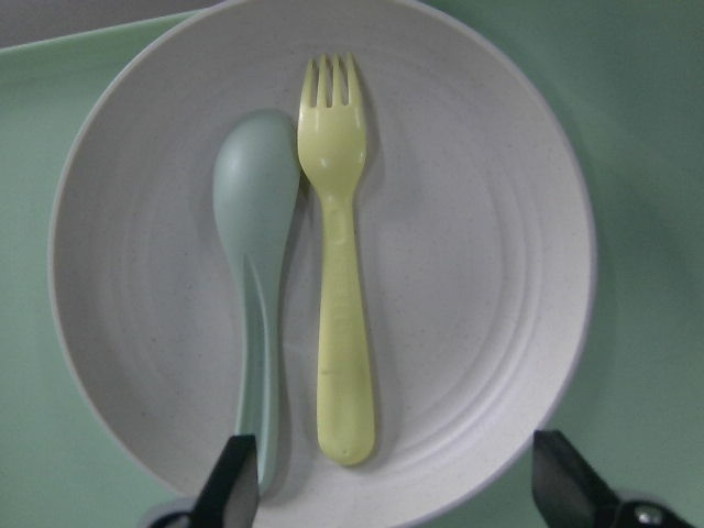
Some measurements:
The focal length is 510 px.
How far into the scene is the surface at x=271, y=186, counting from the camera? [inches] 7.7 inches.
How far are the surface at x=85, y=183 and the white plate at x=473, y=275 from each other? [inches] 6.1 inches.
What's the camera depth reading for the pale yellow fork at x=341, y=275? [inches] 7.9 inches.
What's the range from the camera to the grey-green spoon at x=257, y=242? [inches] 7.9 inches.
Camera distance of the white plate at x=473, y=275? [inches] 8.0 inches.
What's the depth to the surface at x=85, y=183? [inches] 7.8 inches.
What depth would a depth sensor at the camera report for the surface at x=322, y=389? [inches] 7.9 inches.
